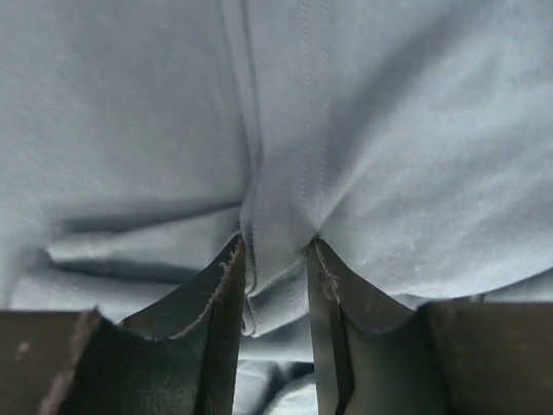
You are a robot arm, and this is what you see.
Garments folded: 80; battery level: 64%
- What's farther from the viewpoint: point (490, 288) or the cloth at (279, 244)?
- point (490, 288)
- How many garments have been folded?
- 80 garments have been folded.
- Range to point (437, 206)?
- 5.6 in
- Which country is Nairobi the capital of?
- Nairobi is the capital of Kenya.
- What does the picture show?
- Two dark gripper fingers are at a fold of rumpled grey-blue fabric with stitched seams.
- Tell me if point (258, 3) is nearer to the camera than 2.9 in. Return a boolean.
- false
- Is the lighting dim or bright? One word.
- Dim
